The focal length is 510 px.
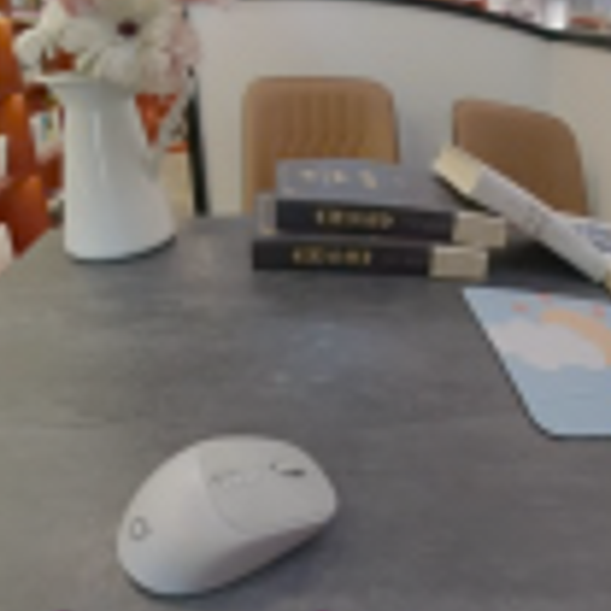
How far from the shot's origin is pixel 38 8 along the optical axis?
7.539 feet

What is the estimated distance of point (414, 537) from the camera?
236 millimetres

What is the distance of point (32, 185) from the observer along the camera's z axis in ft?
7.285

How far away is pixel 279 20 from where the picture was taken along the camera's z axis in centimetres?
132.5

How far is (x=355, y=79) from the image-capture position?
1.328 metres

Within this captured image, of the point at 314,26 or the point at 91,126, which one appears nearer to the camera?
the point at 91,126

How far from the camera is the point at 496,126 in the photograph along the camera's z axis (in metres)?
1.110

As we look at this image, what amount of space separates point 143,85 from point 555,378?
16.58 inches

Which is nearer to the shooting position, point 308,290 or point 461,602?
point 461,602

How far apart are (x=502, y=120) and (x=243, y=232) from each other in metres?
0.852

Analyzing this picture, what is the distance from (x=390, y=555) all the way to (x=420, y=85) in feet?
4.801

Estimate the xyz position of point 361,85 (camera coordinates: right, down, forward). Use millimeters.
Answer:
(180, -608, 1313)

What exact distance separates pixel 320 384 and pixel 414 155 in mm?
1320

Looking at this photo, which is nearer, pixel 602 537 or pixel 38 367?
pixel 602 537

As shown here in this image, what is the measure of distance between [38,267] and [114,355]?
228mm

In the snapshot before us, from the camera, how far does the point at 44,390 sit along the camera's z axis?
0.324 meters

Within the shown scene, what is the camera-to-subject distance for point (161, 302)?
0.437 m

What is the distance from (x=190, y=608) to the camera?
7.60 inches

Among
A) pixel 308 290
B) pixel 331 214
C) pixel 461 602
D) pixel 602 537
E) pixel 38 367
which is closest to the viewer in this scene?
pixel 461 602

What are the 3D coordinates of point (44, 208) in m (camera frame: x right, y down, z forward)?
(-1.254, -0.540, 2.310)

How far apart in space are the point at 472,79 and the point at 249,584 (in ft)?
5.137

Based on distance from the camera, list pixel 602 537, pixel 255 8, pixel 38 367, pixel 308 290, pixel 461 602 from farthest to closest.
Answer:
pixel 255 8
pixel 308 290
pixel 38 367
pixel 602 537
pixel 461 602

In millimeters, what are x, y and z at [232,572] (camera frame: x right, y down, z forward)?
(-29, 115, 200)
